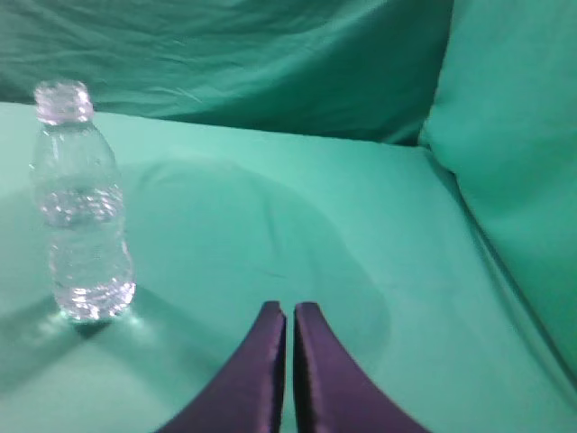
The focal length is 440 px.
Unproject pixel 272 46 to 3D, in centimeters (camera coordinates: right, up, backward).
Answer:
(-2.7, 23.8, -68.2)

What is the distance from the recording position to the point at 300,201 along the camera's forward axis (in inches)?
20.62

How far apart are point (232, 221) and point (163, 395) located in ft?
0.701

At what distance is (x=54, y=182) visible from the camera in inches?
10.96

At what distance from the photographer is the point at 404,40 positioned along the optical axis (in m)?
0.662

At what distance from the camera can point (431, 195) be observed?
556 millimetres

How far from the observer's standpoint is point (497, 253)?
0.456m

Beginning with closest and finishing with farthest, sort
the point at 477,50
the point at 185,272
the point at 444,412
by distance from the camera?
the point at 444,412 < the point at 185,272 < the point at 477,50

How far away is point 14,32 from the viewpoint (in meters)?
0.699

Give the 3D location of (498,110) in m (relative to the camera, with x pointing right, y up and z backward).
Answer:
(0.216, 0.094, -0.464)

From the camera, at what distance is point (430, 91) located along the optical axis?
2.288 feet

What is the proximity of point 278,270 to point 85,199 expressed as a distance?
0.183 meters

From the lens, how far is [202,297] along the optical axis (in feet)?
1.231

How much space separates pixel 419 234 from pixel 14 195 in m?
0.442

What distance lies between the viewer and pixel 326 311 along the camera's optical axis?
1.219 ft

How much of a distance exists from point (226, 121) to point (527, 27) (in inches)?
17.98

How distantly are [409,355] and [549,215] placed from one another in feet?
0.544

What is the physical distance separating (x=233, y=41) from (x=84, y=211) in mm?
467

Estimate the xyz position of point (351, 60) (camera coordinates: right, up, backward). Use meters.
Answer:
(0.094, 0.216, -0.683)

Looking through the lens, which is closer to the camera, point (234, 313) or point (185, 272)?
point (234, 313)

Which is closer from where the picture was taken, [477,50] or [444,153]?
[477,50]

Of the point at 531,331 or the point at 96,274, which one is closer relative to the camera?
the point at 96,274

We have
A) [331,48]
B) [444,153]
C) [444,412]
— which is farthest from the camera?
[331,48]
